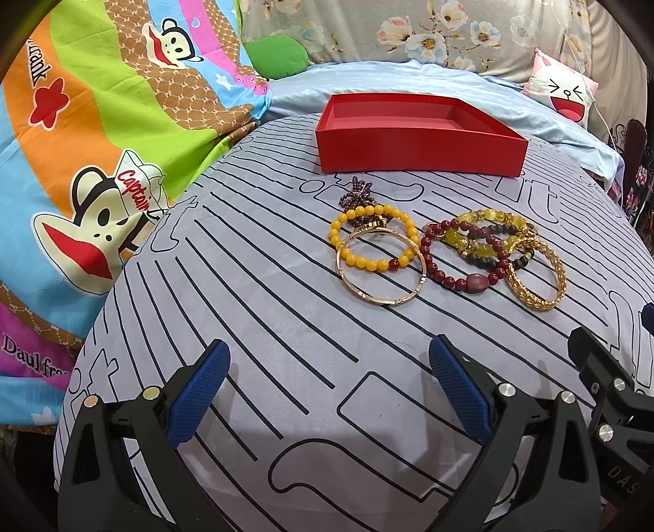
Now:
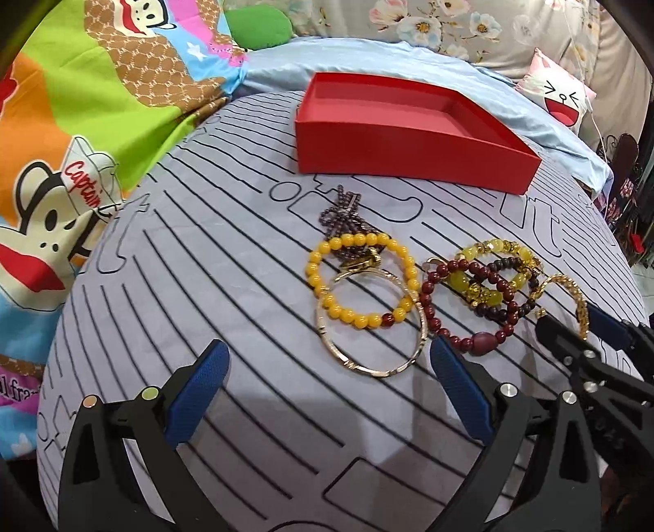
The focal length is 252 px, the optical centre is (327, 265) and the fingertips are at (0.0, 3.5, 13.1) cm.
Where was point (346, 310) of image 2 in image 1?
[359, 258]
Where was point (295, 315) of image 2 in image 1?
[320, 265]
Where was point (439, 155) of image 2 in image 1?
[436, 148]
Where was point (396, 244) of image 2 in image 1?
[399, 211]
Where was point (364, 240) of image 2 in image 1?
[373, 210]
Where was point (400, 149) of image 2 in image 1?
[402, 146]
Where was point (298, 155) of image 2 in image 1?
[321, 160]
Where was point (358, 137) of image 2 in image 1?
[367, 140]
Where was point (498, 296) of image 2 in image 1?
[489, 249]
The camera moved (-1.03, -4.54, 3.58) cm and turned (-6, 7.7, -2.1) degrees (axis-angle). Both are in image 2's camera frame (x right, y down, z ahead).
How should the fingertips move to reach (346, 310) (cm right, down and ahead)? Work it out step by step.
In image 1: (359, 258)
Lens distortion: small
With the camera's turn undone = (359, 258) rotated by (6, -7.7, 2.1) degrees = (326, 232)
Parallax in y = 232 - 310 = -78 px
Pixels from centre = 232 - 265 = -33 px
Depth = (focal length * move down - pixels from centre * move ahead) / parallax = (252 * (-4.54) - (-33) * 3.58) / (-78) = (-1144.08 - (-118.14)) / (-78) = -1025.94 / (-78) = 13.2 cm
Right of the camera = (x - centre x) * depth / focal length = (346 - 327) * 13.2 / 252 = 1.0 cm
Down from the camera = (y - centre y) * depth / focal length = (310 - 265) * 13.2 / 252 = 2.4 cm
From the fingertips = (right, down, depth) - fingertips = (1.0, 2.4, 13.2) - (0.0, 3.5, 13.1) = (1.0, -1.1, 0.1) cm
If I closed now, would that point be between the fingertips? maybe
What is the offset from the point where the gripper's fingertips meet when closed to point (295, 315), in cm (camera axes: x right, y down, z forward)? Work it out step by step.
In image 1: (320, 265)
Lens distortion: small
With the camera's turn undone = (320, 265) rotated by (6, -7.7, 2.1) degrees = (286, 237)
Parallax in y = 237 - 315 = -78 px
Pixels from centre = 237 - 265 = -28 px
Depth = (focal length * move down - pixels from centre * move ahead) / parallax = (252 * (-4.54) - (-28) * 3.58) / (-78) = (-1144.08 - (-100.24)) / (-78) = -1043.84 / (-78) = 13.4 cm
Right of the camera = (x - centre x) * depth / focal length = (295 - 327) * 13.4 / 252 = -1.7 cm
Down from the camera = (y - centre y) * depth / focal length = (315 - 265) * 13.4 / 252 = 2.7 cm
From the fingertips = (right, down, depth) - fingertips = (-1.7, 2.7, 13.4) - (0.0, 3.5, 13.1) = (-1.7, -0.8, 0.3) cm
If I closed now, would that point be between the fingertips? yes
